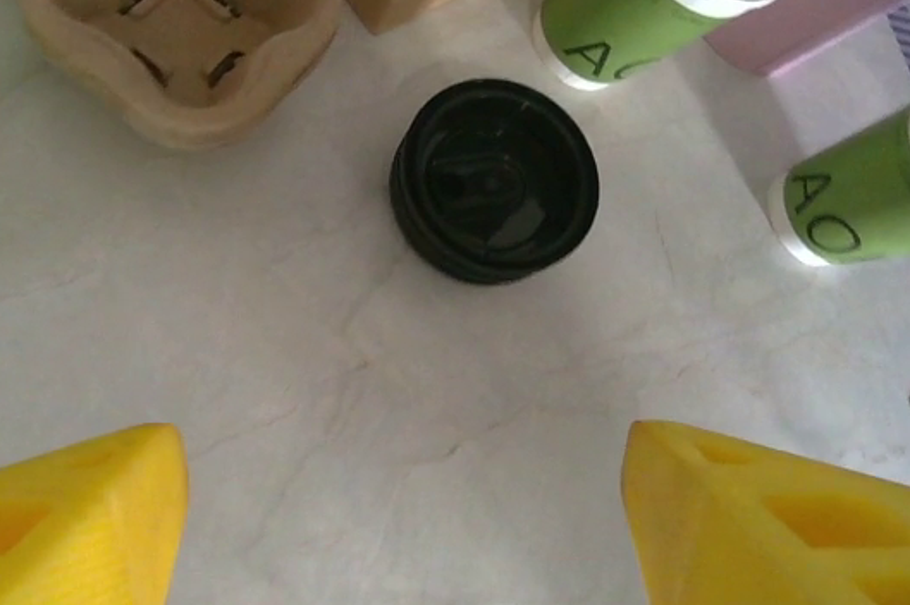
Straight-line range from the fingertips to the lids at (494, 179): 227mm.
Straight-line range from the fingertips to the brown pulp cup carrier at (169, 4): 249mm.
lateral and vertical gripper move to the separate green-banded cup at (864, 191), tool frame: 244mm right, 75mm down.
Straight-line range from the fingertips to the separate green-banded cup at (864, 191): 357mm.
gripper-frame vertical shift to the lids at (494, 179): 53mm down.
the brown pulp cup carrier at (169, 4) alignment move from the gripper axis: 98mm left, 24mm up.
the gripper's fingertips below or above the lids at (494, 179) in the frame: Below.
